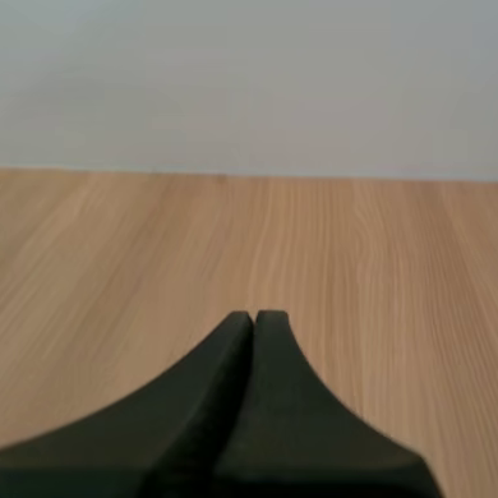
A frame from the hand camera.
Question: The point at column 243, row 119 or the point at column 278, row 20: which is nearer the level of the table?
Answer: It's the point at column 243, row 119.

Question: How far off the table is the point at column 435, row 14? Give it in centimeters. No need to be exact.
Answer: Its height is 16 cm.

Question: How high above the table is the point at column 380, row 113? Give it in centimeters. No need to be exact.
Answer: Its height is 7 cm.

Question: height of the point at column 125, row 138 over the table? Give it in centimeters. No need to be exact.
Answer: Its height is 4 cm.

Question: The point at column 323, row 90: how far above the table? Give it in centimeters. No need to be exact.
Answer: Its height is 9 cm.

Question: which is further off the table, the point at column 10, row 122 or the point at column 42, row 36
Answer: It's the point at column 42, row 36.

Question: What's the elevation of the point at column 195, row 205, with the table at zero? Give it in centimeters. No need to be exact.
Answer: Its height is 0 cm.

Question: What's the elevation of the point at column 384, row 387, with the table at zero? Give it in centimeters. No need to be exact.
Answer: It's 0 cm up.

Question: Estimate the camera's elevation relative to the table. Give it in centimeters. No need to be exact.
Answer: The camera is at 23 cm.

